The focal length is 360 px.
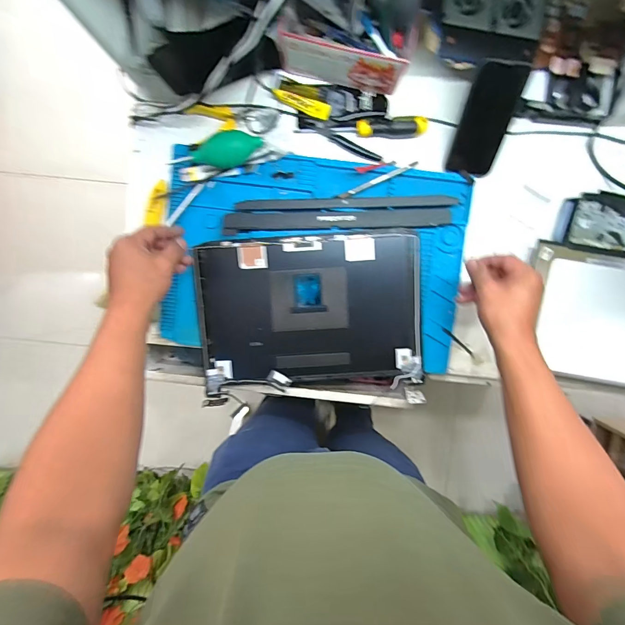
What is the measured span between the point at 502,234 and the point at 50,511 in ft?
2.20

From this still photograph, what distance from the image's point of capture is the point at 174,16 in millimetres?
484

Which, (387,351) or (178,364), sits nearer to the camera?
(387,351)

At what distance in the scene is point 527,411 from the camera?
0.39 metres

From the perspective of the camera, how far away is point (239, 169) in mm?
562

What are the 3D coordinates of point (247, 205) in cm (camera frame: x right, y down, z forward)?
(-10.4, -17.0, 57.3)

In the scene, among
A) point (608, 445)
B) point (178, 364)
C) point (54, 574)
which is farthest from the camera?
point (608, 445)

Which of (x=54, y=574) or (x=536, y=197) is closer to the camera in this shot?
(x=54, y=574)

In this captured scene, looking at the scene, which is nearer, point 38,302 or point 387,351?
point 387,351

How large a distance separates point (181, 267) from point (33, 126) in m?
1.38

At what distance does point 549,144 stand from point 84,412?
735 millimetres

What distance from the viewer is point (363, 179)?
56.7 cm

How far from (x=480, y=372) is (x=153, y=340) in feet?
1.77

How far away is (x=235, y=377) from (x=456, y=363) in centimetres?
36.9

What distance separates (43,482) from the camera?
305mm

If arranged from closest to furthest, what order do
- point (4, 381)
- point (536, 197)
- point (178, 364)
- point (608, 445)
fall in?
point (536, 197), point (178, 364), point (608, 445), point (4, 381)

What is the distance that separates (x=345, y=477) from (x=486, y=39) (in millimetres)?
586

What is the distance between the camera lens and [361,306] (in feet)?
1.93

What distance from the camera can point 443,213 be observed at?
579 millimetres

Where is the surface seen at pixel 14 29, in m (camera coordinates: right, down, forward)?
(-1.213, -1.149, 1.467)

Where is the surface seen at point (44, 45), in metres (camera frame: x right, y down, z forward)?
(-1.158, -1.154, 1.560)

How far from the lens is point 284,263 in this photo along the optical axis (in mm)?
579

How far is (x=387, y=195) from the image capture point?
566 mm
